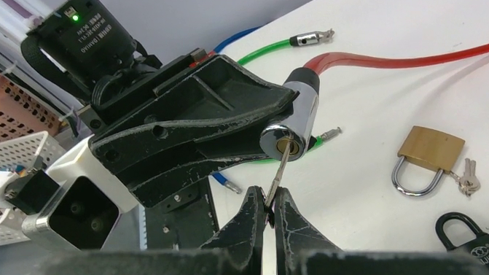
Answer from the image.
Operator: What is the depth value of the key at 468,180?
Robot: 0.376 m
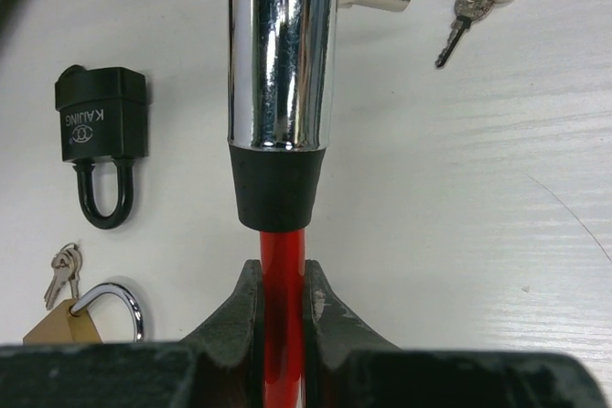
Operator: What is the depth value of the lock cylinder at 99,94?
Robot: 0.216 m
